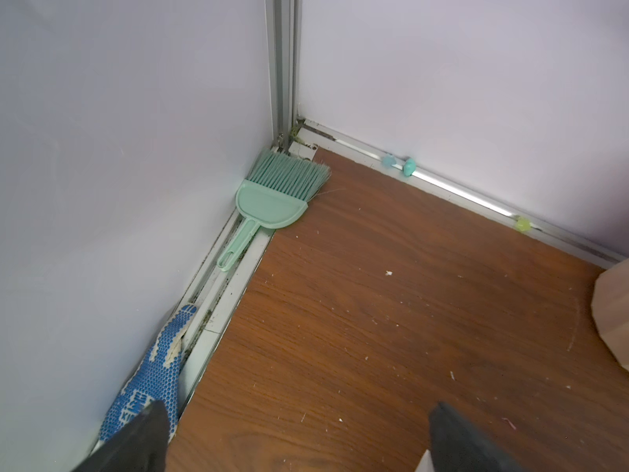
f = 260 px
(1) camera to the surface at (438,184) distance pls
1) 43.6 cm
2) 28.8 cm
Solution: 1)
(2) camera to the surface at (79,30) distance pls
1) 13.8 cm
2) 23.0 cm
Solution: 1)
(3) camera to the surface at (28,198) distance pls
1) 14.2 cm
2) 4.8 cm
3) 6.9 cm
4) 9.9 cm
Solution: 1)
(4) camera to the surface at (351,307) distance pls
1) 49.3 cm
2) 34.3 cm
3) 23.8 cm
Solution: 2)
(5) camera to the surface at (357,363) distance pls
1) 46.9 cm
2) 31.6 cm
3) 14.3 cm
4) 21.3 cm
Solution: 2)
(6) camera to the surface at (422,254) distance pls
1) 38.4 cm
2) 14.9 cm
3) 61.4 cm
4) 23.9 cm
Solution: 1)
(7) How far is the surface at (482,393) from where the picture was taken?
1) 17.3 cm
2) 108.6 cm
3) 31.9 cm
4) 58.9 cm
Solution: 3)
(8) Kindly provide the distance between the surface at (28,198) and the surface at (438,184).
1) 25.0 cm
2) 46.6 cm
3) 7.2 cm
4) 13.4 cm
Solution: 2)
